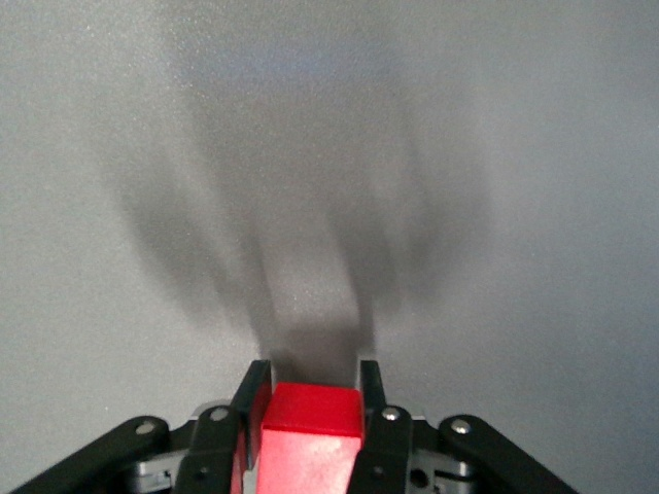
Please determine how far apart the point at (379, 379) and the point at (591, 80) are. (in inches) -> about 5.7 in
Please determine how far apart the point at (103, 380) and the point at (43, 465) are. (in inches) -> about 2.0 in
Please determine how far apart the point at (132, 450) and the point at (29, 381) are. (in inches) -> about 3.9 in
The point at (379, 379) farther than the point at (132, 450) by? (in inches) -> about 1.6 in
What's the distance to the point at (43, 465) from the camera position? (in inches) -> about 6.8 in
